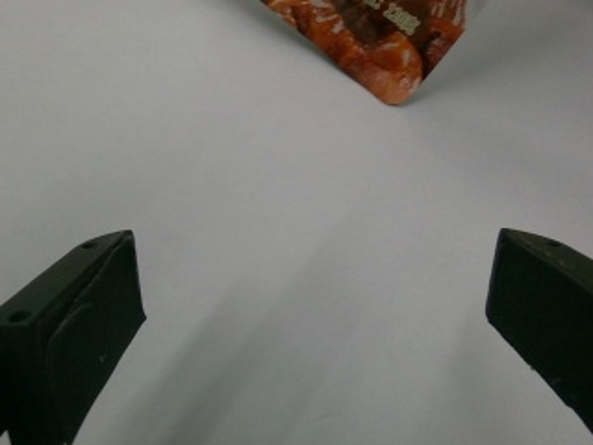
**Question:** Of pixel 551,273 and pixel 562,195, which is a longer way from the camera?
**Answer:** Pixel 562,195.

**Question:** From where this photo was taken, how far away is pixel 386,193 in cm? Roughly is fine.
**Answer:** About 18 cm.

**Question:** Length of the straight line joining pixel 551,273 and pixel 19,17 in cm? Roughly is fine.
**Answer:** About 27 cm.

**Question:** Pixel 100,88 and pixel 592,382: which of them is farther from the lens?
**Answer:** Pixel 100,88.

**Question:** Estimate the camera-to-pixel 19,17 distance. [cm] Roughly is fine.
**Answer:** About 21 cm.

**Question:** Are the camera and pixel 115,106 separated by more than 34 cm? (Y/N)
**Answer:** N.

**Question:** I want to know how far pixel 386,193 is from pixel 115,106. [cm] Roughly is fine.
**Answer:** About 13 cm.

